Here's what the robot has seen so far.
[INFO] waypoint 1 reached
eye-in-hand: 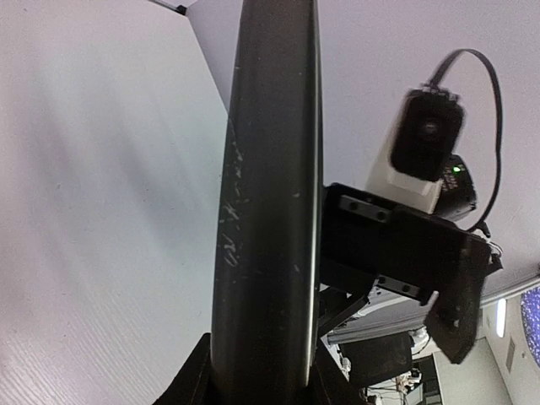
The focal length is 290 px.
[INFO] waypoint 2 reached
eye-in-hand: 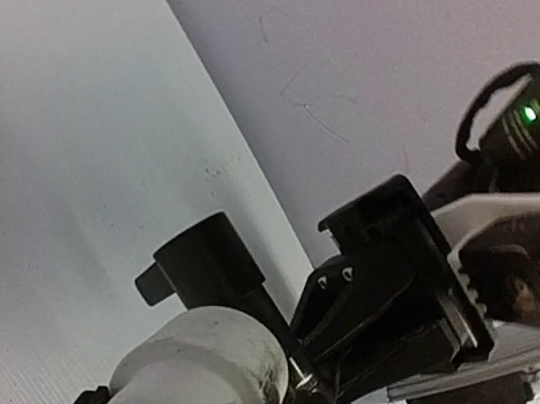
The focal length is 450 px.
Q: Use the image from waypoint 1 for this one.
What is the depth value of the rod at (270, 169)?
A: 0.067 m.
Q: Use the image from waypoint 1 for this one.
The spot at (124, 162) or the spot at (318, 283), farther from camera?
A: The spot at (124, 162).
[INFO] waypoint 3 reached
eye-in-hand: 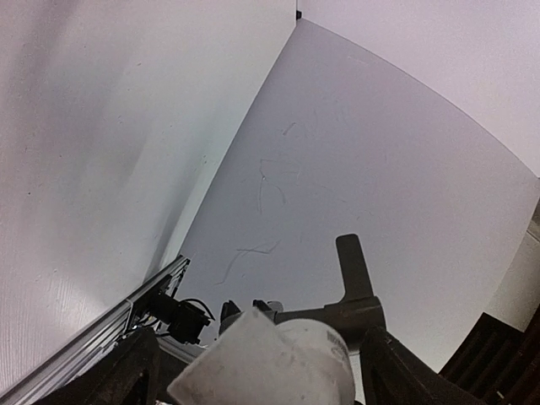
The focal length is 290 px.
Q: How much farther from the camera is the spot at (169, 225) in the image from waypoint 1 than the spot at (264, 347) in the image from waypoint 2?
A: 0.273 m.
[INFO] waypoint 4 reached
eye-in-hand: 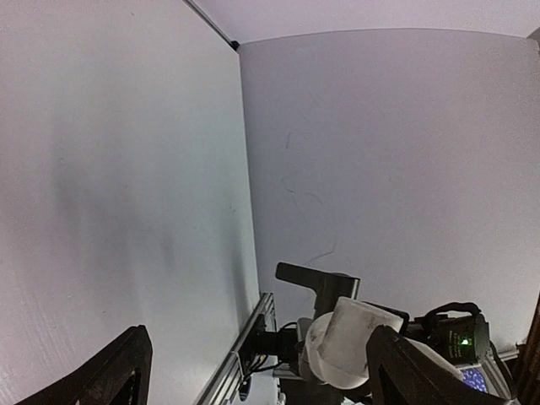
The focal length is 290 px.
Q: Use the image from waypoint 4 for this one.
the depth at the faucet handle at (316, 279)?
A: 0.210 m.
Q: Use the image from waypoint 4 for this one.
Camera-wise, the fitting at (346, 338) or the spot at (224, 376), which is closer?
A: The fitting at (346, 338).
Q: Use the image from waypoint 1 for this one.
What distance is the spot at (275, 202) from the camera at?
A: 0.066 m.
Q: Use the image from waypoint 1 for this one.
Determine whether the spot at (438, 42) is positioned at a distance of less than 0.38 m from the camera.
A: No.
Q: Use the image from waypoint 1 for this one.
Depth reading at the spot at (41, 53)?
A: 0.230 m.
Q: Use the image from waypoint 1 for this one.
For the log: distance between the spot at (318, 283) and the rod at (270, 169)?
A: 0.031 m.
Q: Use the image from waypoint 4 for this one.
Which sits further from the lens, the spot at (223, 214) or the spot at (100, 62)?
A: The spot at (223, 214).
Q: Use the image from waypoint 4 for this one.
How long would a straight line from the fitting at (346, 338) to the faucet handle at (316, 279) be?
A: 0.082 m.
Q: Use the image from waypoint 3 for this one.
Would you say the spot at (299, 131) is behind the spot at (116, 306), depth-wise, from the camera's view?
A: Yes.
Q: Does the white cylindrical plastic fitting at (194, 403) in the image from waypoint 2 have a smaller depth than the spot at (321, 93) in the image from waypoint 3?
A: Yes.
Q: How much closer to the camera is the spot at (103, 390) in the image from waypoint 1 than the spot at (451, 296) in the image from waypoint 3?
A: 0.515 m.
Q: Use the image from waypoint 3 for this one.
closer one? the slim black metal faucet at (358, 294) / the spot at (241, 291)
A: The slim black metal faucet at (358, 294).
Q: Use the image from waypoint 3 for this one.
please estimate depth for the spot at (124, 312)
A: 0.467 m.
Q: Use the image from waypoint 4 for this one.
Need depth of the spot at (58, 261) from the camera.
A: 0.202 m.
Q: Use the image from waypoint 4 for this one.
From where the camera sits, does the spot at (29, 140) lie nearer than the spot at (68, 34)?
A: Yes.
